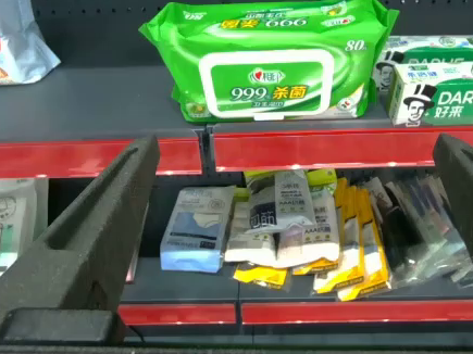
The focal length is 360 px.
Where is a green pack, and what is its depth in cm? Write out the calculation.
Pixel: (270, 60)
Edge pixels: (165, 63), (376, 56)
Span in pixels = √((376 − 165)² + (63 − 56)²) = 211 px
Actual span ≈ 18.5 cm
Depth = focal length × actual span / span in pixels = 360 × 18.5 / 211 = 31.6 cm
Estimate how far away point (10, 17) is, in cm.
42.2
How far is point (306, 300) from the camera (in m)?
0.669
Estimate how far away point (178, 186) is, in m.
0.847
